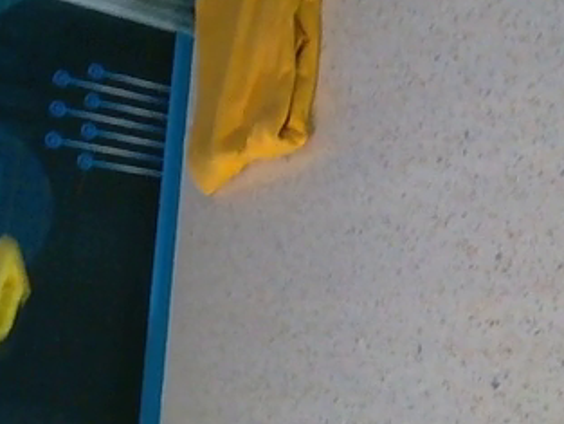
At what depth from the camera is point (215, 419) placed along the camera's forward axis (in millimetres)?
667

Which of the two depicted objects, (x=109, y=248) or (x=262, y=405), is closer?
(x=262, y=405)

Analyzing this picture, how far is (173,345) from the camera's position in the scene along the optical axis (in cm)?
76.1

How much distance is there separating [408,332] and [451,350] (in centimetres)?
4.0

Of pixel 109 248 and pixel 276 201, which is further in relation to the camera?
pixel 109 248

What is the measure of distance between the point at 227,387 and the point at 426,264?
10.68 inches

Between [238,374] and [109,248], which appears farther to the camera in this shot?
[109,248]

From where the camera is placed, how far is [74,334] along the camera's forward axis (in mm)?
808

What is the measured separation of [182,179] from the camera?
812 millimetres

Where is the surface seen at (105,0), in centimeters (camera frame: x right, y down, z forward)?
(-21.1, -25.3, 84.6)

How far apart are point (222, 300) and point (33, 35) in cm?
38.7

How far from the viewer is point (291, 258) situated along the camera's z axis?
0.595 m

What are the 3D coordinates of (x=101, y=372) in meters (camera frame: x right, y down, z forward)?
(-0.207, 0.184, 0.820)

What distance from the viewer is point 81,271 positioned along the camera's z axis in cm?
81.9

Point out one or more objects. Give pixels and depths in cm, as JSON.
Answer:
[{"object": "t-shirt", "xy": [260, 46], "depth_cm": 61.8}]

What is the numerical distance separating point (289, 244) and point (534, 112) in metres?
0.257

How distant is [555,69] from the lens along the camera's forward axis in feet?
1.292

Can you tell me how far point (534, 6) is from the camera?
413 mm
